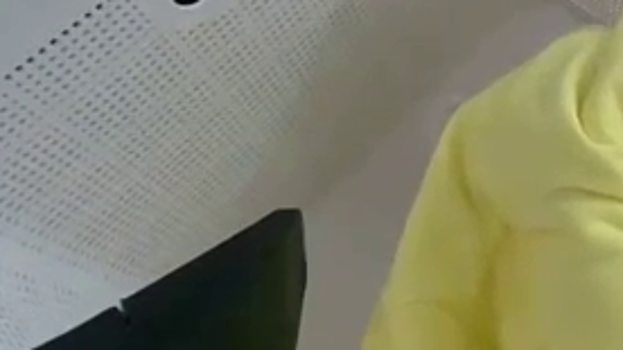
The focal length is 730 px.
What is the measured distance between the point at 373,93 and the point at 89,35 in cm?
15.0

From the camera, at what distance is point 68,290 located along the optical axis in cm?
28.5

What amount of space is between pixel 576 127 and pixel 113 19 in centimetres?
14.3

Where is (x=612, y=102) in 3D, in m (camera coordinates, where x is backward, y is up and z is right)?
(-0.200, 0.021, 0.087)

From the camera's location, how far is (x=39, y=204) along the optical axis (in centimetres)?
26.1

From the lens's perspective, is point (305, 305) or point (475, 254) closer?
point (475, 254)

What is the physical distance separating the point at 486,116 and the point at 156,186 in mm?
127

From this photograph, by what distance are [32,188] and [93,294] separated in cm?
6.1

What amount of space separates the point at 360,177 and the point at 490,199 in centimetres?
14.0

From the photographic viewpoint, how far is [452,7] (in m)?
0.34

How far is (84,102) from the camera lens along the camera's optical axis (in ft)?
0.81

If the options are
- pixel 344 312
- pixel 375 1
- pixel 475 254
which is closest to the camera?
pixel 475 254

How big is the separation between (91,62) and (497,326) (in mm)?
159

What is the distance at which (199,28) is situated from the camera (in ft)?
0.84

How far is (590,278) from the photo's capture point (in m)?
0.20

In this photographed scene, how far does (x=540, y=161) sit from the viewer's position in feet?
0.69

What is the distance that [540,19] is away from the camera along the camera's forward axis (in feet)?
1.27

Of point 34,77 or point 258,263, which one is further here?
point 34,77

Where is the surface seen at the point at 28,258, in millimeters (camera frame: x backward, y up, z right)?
(-268, -27, -92)

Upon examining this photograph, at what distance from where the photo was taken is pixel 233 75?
280mm

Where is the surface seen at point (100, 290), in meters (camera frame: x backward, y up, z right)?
(-0.305, -0.043, -0.078)

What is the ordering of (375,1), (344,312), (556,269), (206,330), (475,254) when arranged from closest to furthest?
(206,330) → (556,269) → (475,254) → (375,1) → (344,312)

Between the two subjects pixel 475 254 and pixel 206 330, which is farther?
pixel 475 254
